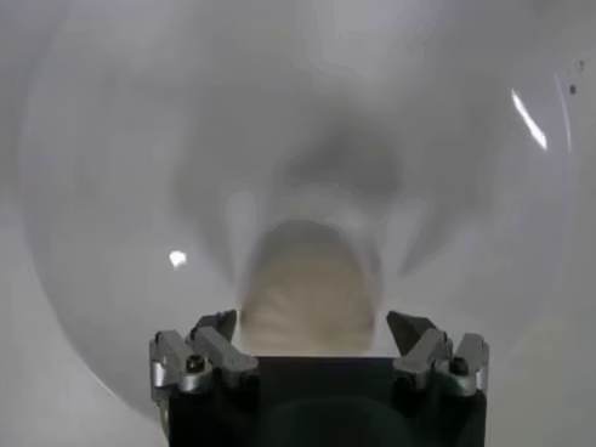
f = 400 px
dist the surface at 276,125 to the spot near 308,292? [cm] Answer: About 10.8 cm.
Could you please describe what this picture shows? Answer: A black gripper with grey jaws is at the bottom of a blurry view, with a beige rounded object between the jaws and a large, glossy, pale round shape behind it.
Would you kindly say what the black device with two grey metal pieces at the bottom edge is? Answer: It is a gripper with two jaws.
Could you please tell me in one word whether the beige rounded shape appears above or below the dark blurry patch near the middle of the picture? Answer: Below
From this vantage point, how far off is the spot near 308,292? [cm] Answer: About 26.4 cm.
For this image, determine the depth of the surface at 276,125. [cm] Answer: About 24.1 cm.
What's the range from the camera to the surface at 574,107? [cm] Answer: About 26.6 cm.
